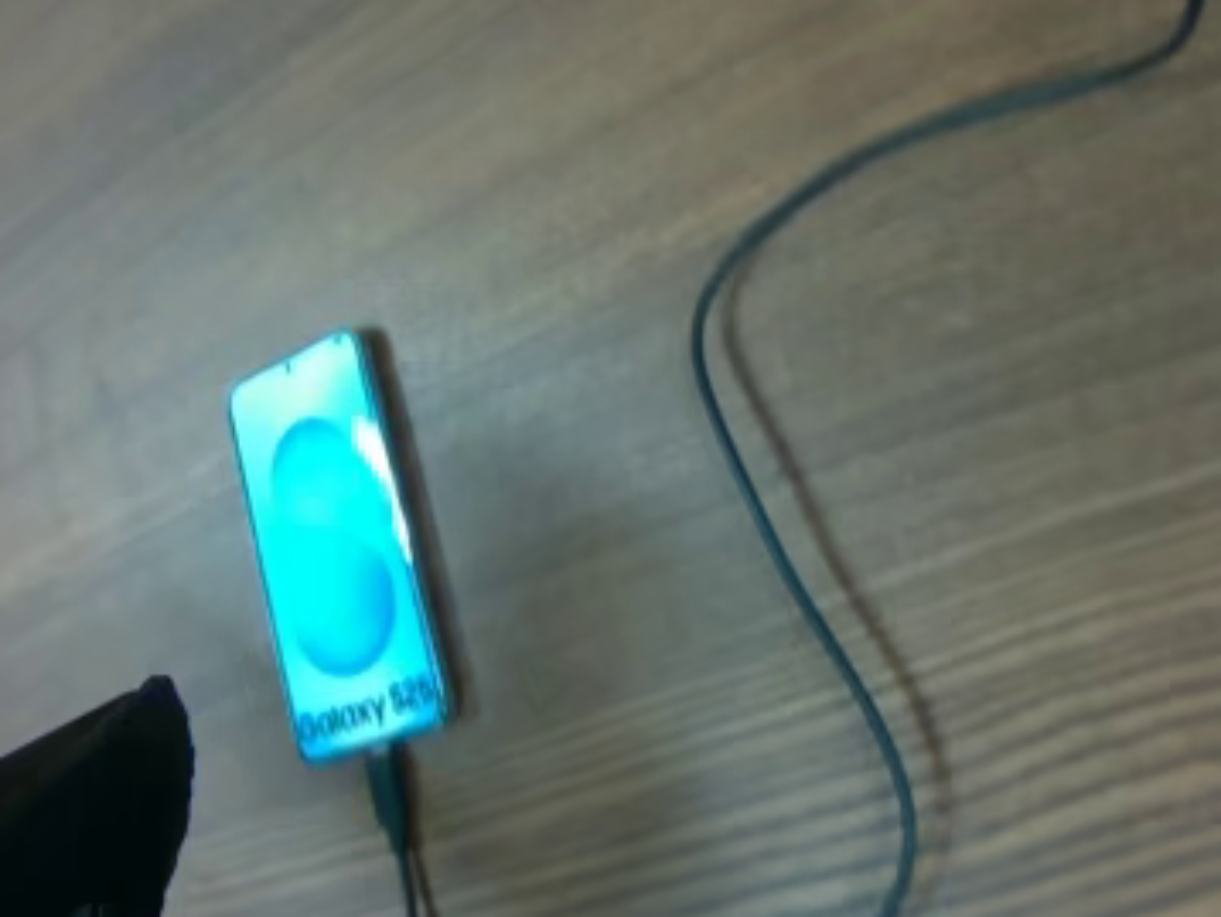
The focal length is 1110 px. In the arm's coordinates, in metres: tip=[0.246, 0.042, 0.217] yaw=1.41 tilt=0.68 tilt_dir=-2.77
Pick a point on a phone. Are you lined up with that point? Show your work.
Phone: at (312, 427)
Going straight down, the gripper lands at: (1045, 584)
Offset right in the image ≈ -0.257 m
Offset up in the image ≈ 0.048 m
Image right, in the arm's axes = (cos(yaw), sin(yaw)) = (cos(1.41), sin(1.41)) = (0.160, 0.987)
Image up, in the arm's axes = (-sin(yaw), cos(yaw)) = (-0.987, 0.160)
Move = offset right × image right + offset up × image up = -0.257 × (0.160, 0.987) + 0.048 × (-0.987, 0.160) = (-0.088, -0.246) m
Goal = tip + move = (0.246, 0.042) + (-0.088, -0.246) = (0.158, -0.204) m
Distance to move = √((-0.088)² + (-0.246)²) = 0.261 m
Lined up (within 0.02 m)? 0.261 ≥ 0.02, so no
